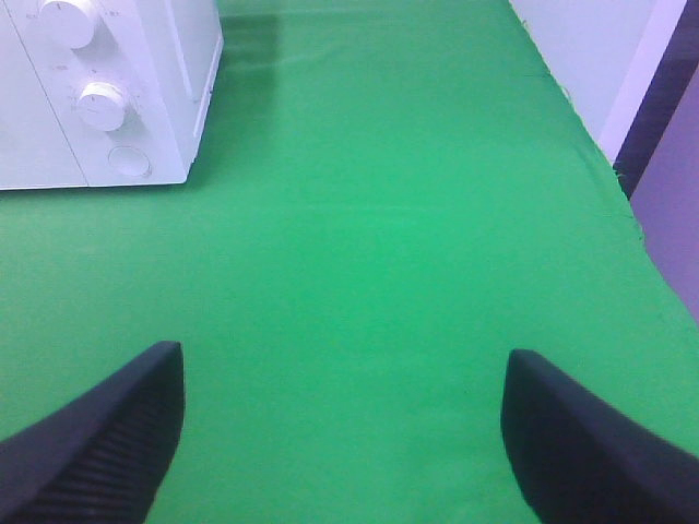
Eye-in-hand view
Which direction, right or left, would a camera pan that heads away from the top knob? right
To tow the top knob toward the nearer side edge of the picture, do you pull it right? no
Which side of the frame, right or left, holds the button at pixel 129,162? left
